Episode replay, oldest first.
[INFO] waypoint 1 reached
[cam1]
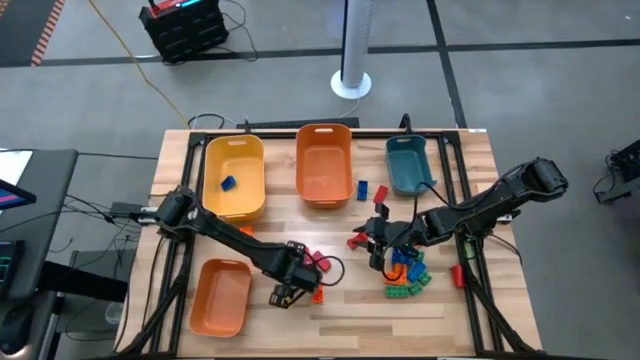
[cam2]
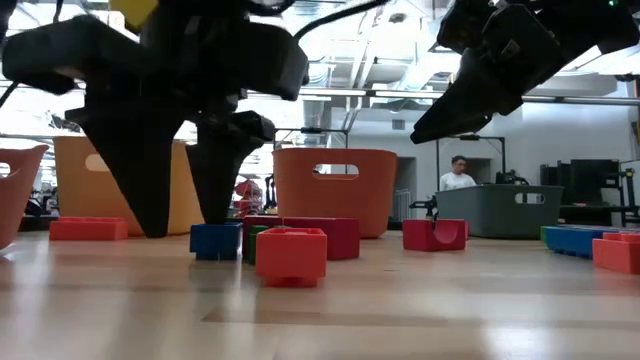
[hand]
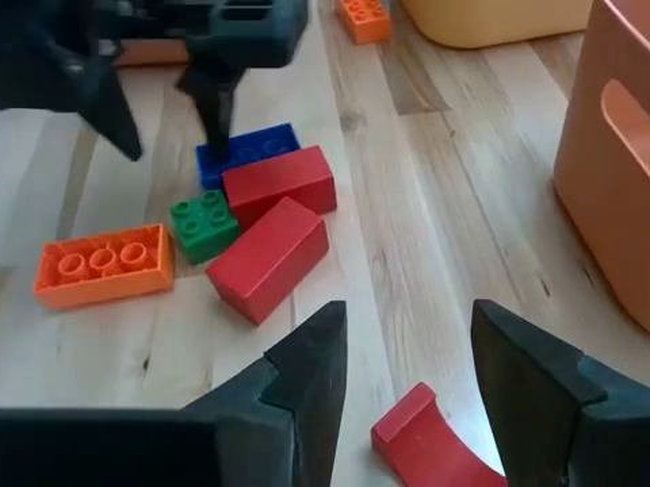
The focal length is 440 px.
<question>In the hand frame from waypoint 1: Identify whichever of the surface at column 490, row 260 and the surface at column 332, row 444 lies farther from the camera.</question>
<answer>the surface at column 490, row 260</answer>
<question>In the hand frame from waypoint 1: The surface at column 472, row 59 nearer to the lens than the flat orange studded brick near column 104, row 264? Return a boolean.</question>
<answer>false</answer>
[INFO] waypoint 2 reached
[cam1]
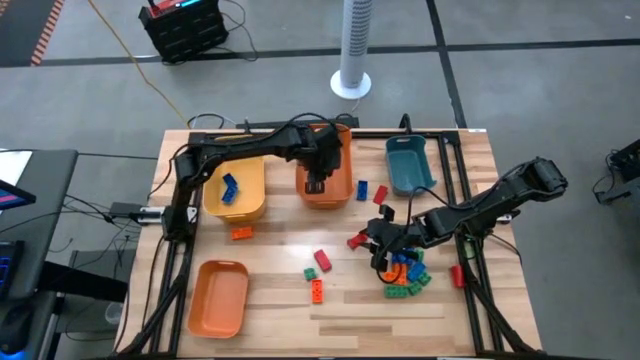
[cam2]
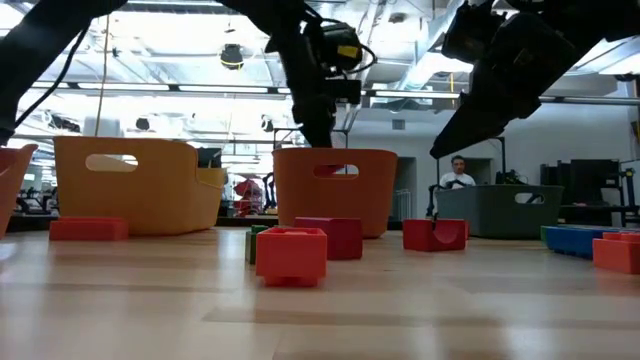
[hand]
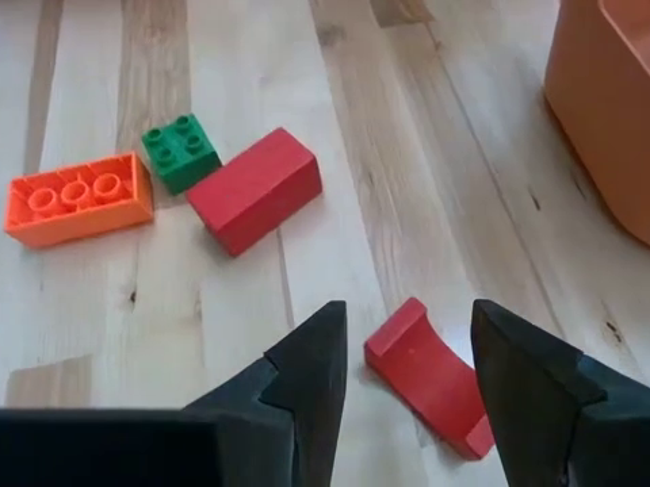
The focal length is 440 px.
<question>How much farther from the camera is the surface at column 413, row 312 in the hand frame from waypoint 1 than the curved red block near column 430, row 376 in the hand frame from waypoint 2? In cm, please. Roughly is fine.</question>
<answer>5 cm</answer>
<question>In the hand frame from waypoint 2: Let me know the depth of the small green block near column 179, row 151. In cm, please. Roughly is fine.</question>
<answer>24 cm</answer>
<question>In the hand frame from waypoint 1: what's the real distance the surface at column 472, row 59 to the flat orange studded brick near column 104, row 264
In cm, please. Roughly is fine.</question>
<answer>31 cm</answer>
